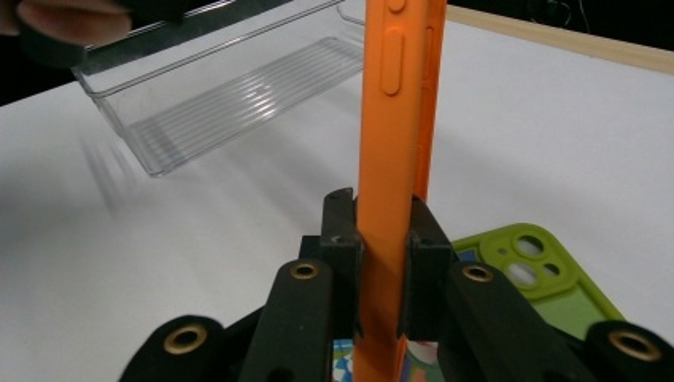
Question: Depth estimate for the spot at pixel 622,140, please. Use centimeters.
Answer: 23.4cm

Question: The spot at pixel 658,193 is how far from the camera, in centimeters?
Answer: 20.0cm

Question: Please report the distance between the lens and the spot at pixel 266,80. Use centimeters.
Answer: 34.9cm

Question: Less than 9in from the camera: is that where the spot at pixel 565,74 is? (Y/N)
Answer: N

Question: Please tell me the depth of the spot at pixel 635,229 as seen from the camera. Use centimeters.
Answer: 18.6cm

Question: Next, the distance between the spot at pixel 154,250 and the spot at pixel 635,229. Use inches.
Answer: 10.9in

